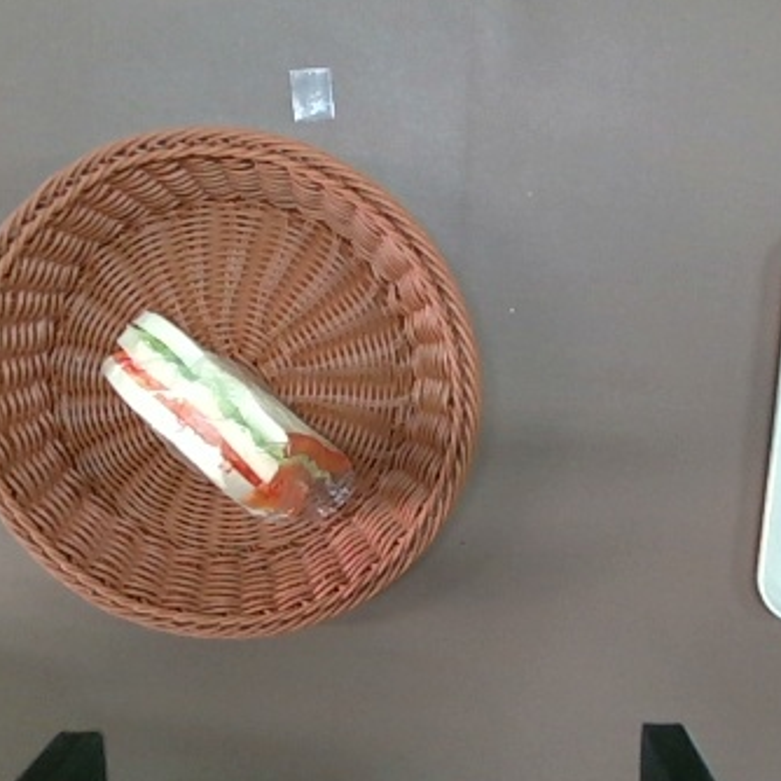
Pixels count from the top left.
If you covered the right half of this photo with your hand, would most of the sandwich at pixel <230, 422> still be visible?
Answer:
yes
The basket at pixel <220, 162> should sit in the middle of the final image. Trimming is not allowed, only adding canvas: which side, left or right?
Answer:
left
